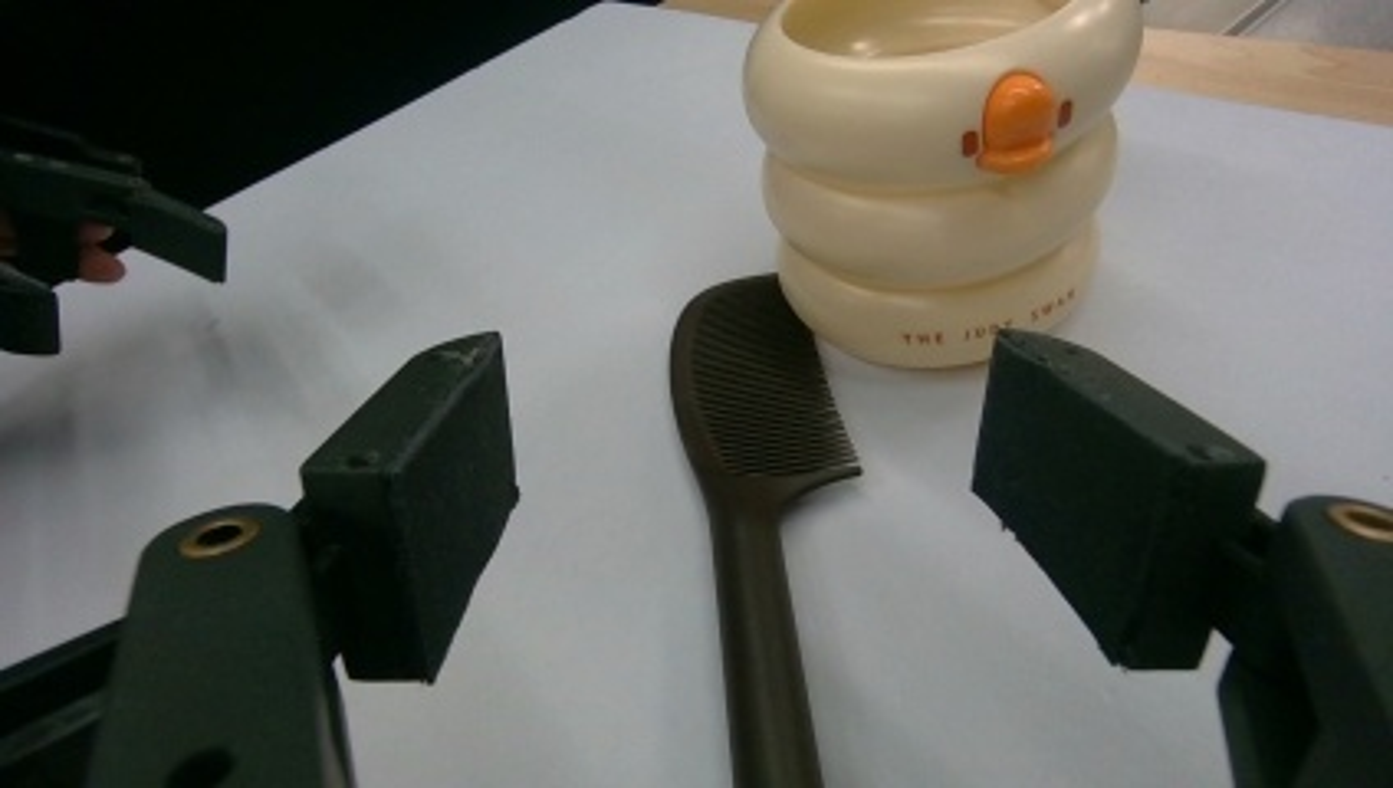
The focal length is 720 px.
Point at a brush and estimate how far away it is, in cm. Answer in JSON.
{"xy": [767, 441], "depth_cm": 21.4}
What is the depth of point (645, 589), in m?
0.199
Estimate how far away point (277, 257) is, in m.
0.387
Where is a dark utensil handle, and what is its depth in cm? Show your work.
Pixel: (767, 687)
Endpoints: (723, 655), (795, 647)
Apparent size = √((795 - 723)² + (655 - 647)²) = 72 px
Physical size ≈ 1.7 cm
Distance = focal length × physical size / apparent size = 720 × 1.7 / 72 = 17.0 cm
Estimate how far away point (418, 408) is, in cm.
8.1
